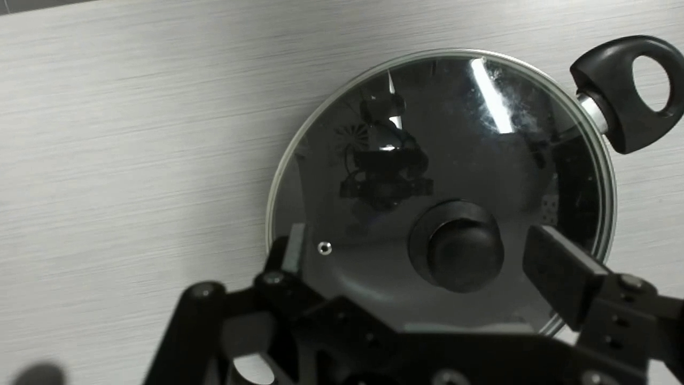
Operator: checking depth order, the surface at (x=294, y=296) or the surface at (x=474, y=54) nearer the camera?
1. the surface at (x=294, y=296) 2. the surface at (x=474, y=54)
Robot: 1
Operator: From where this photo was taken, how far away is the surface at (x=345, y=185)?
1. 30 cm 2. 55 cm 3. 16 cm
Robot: 1
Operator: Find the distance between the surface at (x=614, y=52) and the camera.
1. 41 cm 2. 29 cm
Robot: 2
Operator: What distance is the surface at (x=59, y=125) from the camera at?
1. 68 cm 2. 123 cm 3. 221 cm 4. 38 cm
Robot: 4
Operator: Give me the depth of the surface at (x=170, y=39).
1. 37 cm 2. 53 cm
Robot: 1
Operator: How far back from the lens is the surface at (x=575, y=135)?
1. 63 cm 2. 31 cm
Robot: 2
